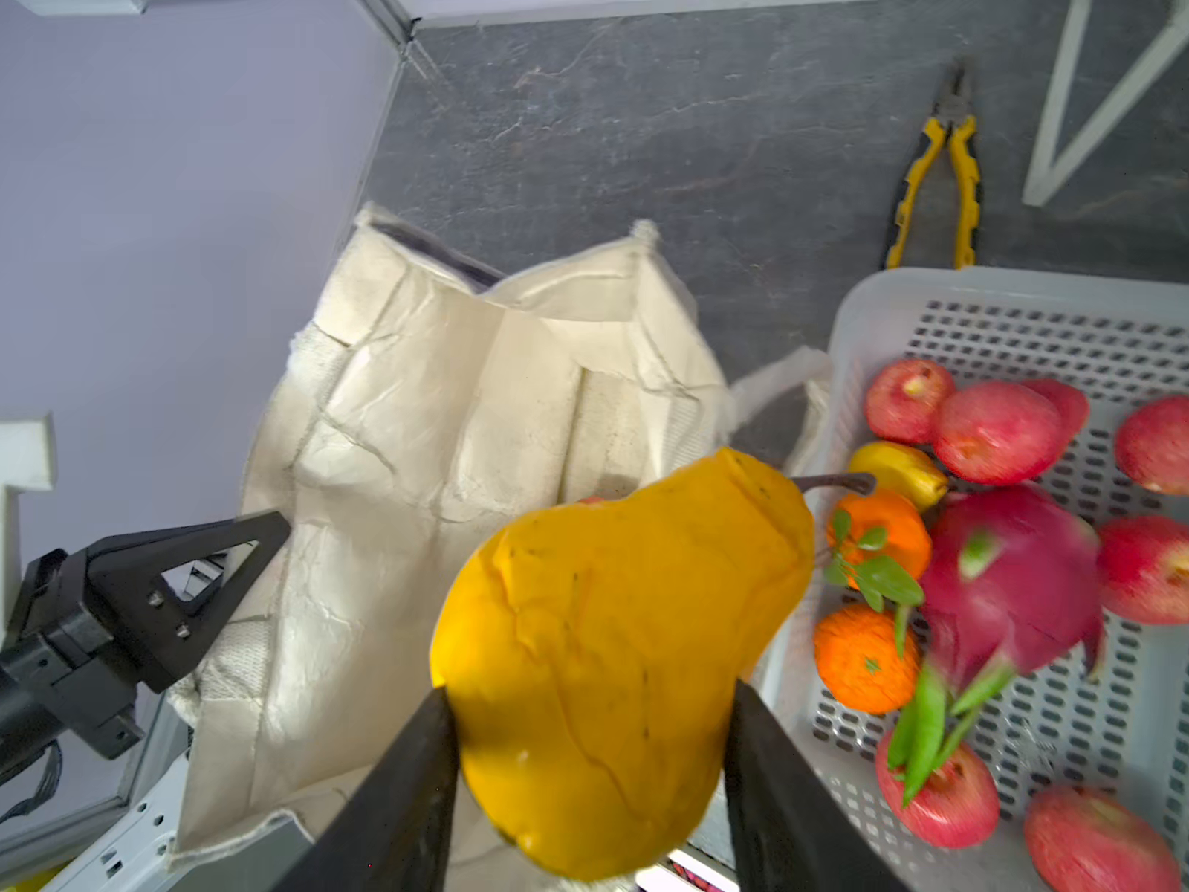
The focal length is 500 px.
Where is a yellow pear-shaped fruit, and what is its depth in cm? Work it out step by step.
Location: (624, 640)
Endpoints: (457, 577), (732, 702)
Size in the image = sqrt((732 - 457)**2 + (702 - 577)**2) = 302 px
True size ~ 5.1 cm
Depth = focal length * true size / size in the image = 500 * 5.1 / 302 = 8.4 cm
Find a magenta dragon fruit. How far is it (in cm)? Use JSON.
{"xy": [1009, 580], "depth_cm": 27.8}
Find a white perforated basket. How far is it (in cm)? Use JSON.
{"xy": [1025, 298], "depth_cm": 29.1}
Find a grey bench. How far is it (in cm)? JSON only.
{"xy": [637, 117], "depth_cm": 52.9}
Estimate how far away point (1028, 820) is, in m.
0.303
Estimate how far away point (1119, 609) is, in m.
0.302
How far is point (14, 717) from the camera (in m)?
0.213
